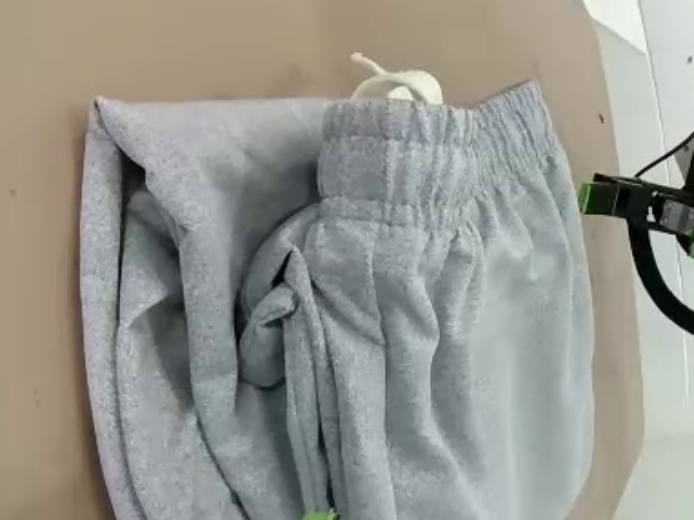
> distance from camera to the surface at (x=68, y=406)?
[1] 12.0cm [2] 5.9cm [3] 17.1cm [4] 8.5cm
3
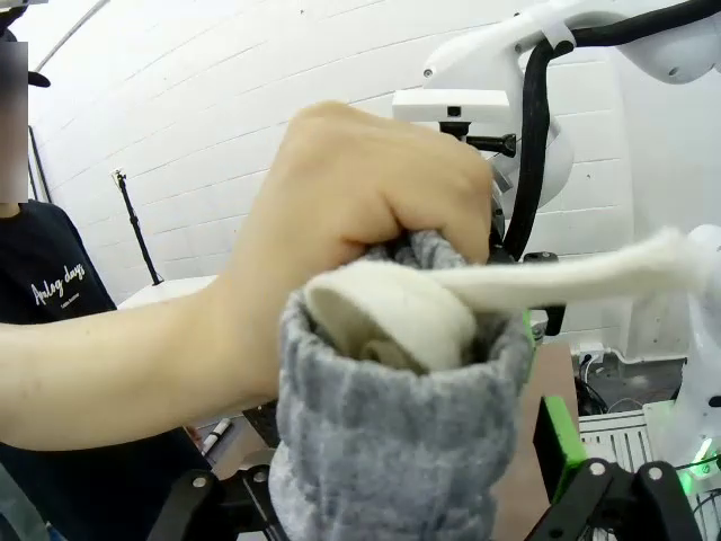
> distance from camera to the surface at (x=554, y=206)?
[1] 528.0cm [2] 78.4cm [3] 148.1cm [4] 279.6cm
3
